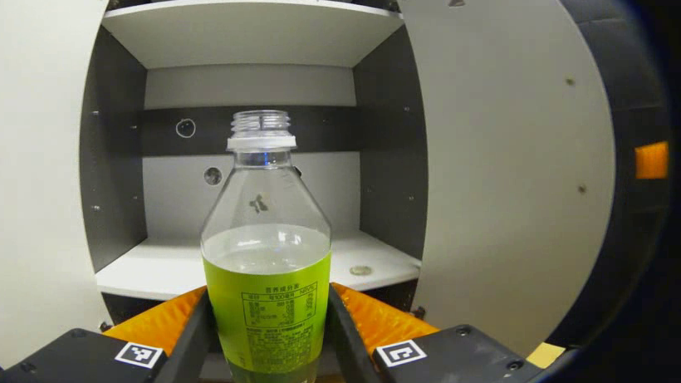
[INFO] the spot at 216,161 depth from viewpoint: 50.1 cm
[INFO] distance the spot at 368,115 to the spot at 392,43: 18.4 cm
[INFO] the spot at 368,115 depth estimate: 54.3 cm
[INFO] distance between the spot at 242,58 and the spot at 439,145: 43.4 cm
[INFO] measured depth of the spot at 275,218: 10.2 cm
